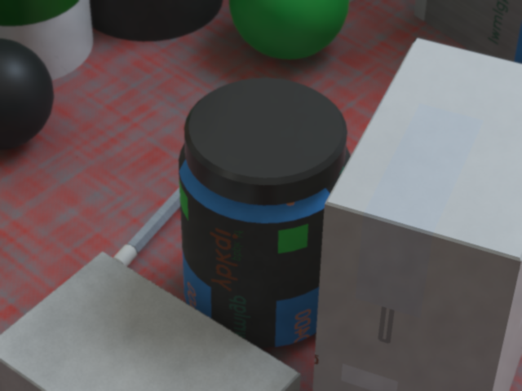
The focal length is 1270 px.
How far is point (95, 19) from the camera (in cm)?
73.2
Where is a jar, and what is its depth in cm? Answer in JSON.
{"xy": [258, 205], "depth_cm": 50.6}
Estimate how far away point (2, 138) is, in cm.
63.4
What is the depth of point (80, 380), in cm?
52.1
